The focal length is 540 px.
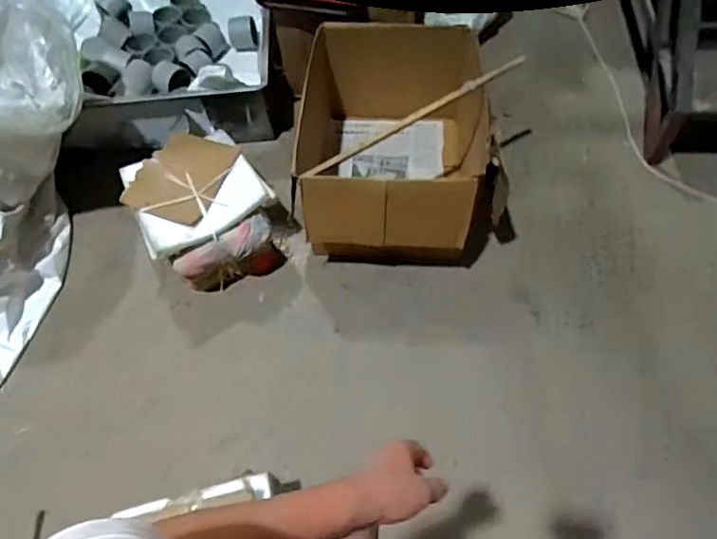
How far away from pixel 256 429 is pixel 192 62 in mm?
1277

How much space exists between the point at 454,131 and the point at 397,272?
1.884 ft

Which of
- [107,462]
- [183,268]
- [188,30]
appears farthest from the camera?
[188,30]

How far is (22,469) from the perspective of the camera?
49.91 inches

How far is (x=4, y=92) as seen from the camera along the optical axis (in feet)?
4.349

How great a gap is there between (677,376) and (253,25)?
175.3 centimetres

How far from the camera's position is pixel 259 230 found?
56.34 inches

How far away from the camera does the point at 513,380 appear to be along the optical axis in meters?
1.356

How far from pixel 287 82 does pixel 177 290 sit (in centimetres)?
76.6

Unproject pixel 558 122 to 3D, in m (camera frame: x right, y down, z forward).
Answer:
(0.657, -0.482, 1.789)

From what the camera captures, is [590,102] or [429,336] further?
[590,102]

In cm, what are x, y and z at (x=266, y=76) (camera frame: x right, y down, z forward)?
(-29.1, -60.7, 171.0)

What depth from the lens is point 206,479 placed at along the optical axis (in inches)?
49.35

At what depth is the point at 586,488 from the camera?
1.241 meters

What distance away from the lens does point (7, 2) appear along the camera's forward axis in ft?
4.811

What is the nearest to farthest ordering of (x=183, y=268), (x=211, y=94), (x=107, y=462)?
(x=107, y=462)
(x=183, y=268)
(x=211, y=94)

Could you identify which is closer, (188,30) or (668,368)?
(668,368)

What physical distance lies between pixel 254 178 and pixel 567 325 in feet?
3.019

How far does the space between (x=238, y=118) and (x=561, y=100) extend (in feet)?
3.480

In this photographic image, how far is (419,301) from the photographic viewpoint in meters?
1.437

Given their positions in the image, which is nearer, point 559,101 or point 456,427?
point 456,427

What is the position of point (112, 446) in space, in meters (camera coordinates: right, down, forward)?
(-0.594, 0.427, 1.312)

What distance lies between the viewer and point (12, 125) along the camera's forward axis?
4.436 feet
